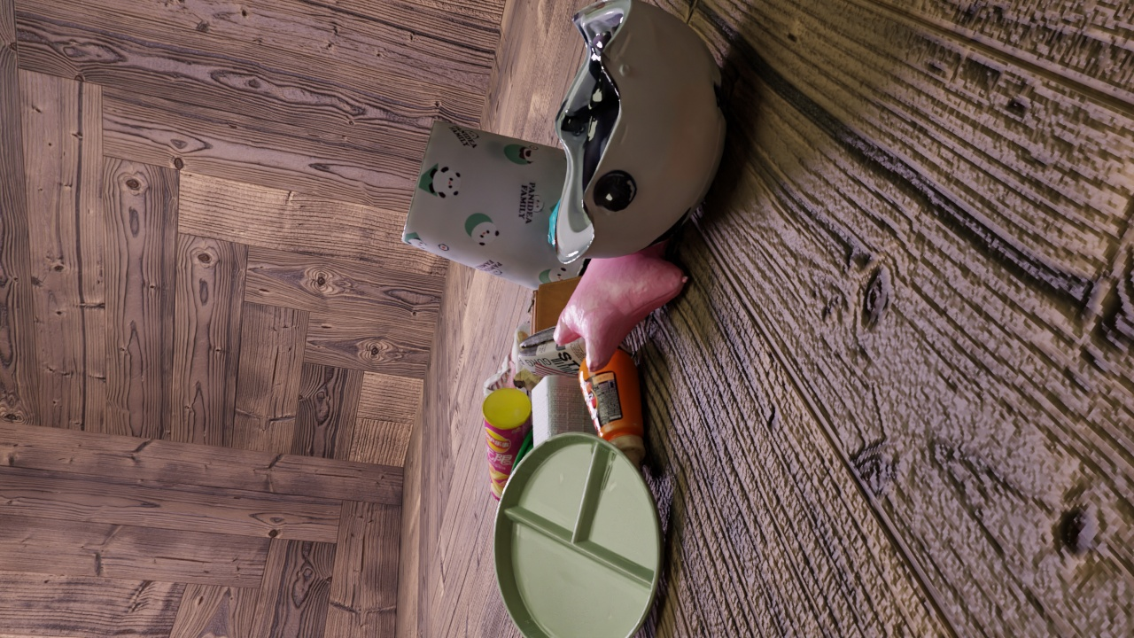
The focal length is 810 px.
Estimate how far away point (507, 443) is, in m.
1.20
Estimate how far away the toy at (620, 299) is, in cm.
87.1
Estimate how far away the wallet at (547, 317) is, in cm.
107.9
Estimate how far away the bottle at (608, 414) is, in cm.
88.0
